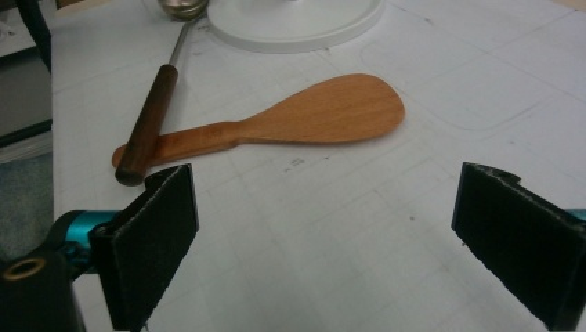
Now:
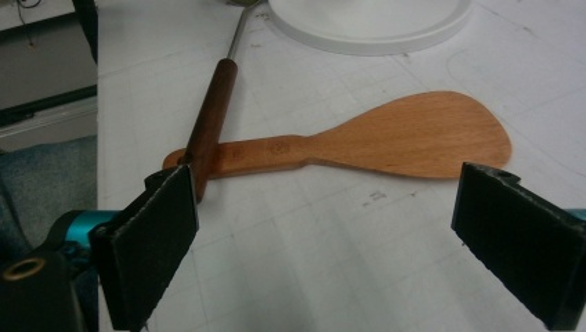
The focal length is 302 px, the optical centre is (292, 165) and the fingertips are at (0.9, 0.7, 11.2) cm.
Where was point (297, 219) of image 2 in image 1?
[229, 188]
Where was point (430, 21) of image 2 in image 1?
[347, 19]
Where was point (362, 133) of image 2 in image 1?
[285, 114]
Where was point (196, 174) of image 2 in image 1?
[137, 157]
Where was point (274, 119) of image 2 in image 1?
[211, 112]
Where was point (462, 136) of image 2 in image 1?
[366, 107]
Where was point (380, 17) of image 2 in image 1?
[305, 19]
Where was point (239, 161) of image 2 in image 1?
[179, 146]
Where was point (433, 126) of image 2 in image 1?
[343, 102]
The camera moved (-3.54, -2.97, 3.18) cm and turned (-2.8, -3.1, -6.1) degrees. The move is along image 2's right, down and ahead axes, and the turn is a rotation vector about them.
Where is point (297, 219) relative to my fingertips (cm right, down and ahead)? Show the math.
In image 1: (229, 188)
Lens distortion: small
With the camera's turn undone = (229, 188) rotated by (2.8, 3.1, 6.1) degrees = (245, 167)
Shift in x = 245 − 297 = -52 px
Pixels from centre = 245 − 292 = -47 px
Depth = (focal length × move right − pixels from centre × move ahead) / shift = (302 × (-3.54) − (-47) × 3.18) / (-52) = (-1069.08 − (-149.46)) / (-52) = -919.62 / (-52) = 17.7 cm
Right of the camera = (x − centre x) × depth / focal length = (297 − 292) × 17.7 / 302 = 0.3 cm
Down from the camera = (y − centre y) × depth / focal length = (219 − 165) × 17.7 / 302 = 3.2 cm
From the fingertips = (right, down, depth) − fingertips = (0.3, 3.2, 17.7) − (0.9, 0.7, 11.2) = (-0.6, 2.5, 6.5) cm
Would closing now pinch that exact spot? no
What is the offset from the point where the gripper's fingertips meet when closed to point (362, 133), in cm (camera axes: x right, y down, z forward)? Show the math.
In image 1: (285, 114)
Lens distortion: small
With the camera's turn undone = (285, 114) rotated by (2.8, 3.1, 6.1) degrees = (308, 99)
Shift in x = 308 − 362 = -54 px
Pixels from centre = 308 − 292 = 16 px
Depth = (focal length × move right − pixels from centre × move ahead) / shift = (302 × (-3.54) − 16 × 3.18) / (-54) = (-1069.08 − 50.88) / (-54) = -1119.96 / (-54) = 20.7 cm
Right of the camera = (x − centre x) × depth / focal length = (362 − 292) × 20.7 / 302 = 4.8 cm
Down from the camera = (y − centre y) × depth / focal length = (133 − 165) × 20.7 / 302 = -2.2 cm
From the fingertips = (right, down, depth) − fingertips = (4.8, -2.2, 20.7) − (0.9, 0.7, 11.2) = (3.9, -2.9, 9.5) cm
Would closing now pinch that exact spot? no
